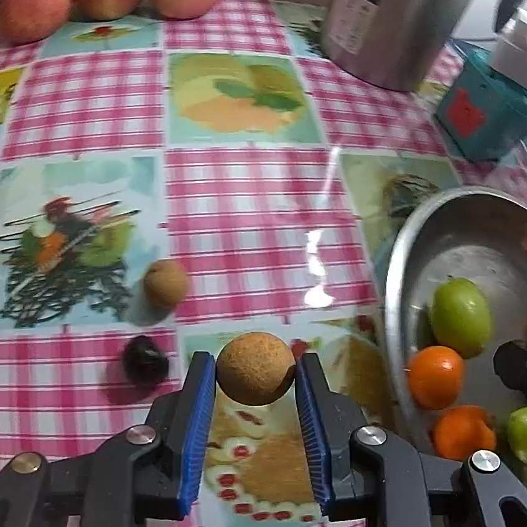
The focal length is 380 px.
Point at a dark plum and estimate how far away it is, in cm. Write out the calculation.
Location: (145, 359)
Endpoints: (132, 338), (156, 386)
Size in the image = sqrt((156 - 132)^2 + (386 - 338)^2) = 54 px
Actual size: about 2.5 cm
Distance = focal length * actual size / size in the image = 380 * 2.5 / 54 = 17.6 cm
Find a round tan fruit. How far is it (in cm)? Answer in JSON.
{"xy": [255, 367], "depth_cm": 11.0}
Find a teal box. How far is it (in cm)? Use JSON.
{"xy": [490, 111], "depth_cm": 25.4}
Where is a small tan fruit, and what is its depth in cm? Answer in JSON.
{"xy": [167, 283], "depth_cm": 18.4}
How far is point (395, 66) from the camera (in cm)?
30.5
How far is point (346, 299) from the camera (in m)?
0.22
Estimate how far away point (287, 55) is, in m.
0.32
